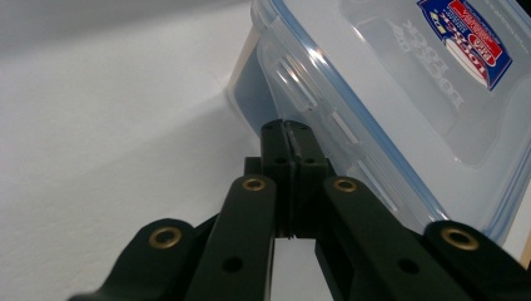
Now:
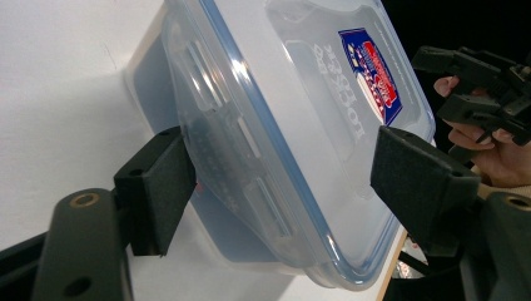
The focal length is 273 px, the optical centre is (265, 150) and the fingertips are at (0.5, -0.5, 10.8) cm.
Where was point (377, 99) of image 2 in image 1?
[475, 61]
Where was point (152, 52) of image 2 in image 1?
[247, 67]
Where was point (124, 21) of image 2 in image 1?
[221, 48]
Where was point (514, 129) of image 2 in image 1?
out of view
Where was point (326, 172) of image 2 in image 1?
[426, 147]
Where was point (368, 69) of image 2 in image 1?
[459, 31]
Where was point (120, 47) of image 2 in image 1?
[222, 69]
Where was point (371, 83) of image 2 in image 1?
[464, 45]
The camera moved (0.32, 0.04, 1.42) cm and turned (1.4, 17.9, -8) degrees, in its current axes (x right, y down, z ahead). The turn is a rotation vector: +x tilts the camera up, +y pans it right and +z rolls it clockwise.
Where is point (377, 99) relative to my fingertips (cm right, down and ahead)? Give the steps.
Same point in image 1: (475, 61)
Lens distortion: small
Without the rotation = (475, 61) rotated by (-1.4, -17.9, 8) degrees = (370, 102)
Disparity in x = 370 - 377 = -7 px, too small to triangulate
Depth by eye ~ 13.9 cm
Right of the camera = (x - centre x) * depth / focal length = (377 - 265) * 13.9 / 273 = 5.7 cm
Down from the camera = (y - centre y) * depth / focal length = (99 - 150) * 13.9 / 273 = -2.6 cm
Offset = (right, down, depth) - fingertips = (5.7, -2.6, 13.9) - (0.5, -0.5, 10.8) = (5.2, -2.1, 3.1) cm
Would closing now pinch that exact spot? no
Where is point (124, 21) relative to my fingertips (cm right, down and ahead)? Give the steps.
Same point in image 1: (221, 48)
Lens distortion: small, but the parallax is too slight for a reliable depth
Depth by eye ~ 13.1 cm
Right of the camera = (x - centre x) * depth / focal length = (124 - 265) * 13.1 / 273 = -6.8 cm
Down from the camera = (y - centre y) * depth / focal length = (21 - 150) * 13.1 / 273 = -6.2 cm
Offset = (right, down, depth) - fingertips = (-6.8, -6.2, 13.1) - (0.5, -0.5, 10.8) = (-7.3, -5.7, 2.3) cm
Would closing now pinch that exact spot? no
